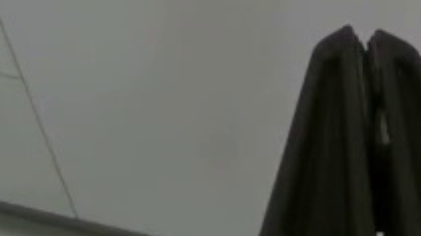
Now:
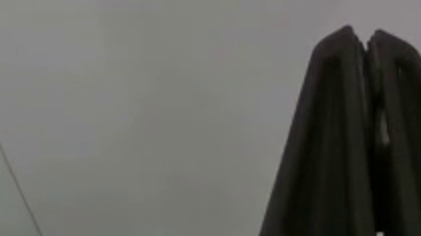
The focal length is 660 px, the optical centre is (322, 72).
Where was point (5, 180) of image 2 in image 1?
[29, 120]
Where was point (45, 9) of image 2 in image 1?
out of view
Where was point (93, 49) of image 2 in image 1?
out of view
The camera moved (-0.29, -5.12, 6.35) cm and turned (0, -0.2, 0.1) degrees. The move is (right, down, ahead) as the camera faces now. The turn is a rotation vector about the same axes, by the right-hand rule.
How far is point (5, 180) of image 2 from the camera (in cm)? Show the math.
In image 1: (29, 120)
Lens distortion: small
Corrected for the turn = (29, 120) rotated by (0, 0.2, -0.1) degrees = (32, 120)
Parallax in y = 120 − 180 = -60 px
Pixels from centre = 120 − 72 = 48 px
Depth = (focal length × move down − pixels from centre × move ahead) ÷ parallax = (660 × (-5.12) − 48 × 6.35) ÷ (-60) = (-3379.2 − 304.8) ÷ (-60) = -3684 ÷ (-60) = 61.4 cm
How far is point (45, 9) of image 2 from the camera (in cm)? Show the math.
In image 1: out of view, so can't triangulate
Estimated depth ≈ 44.8 cm
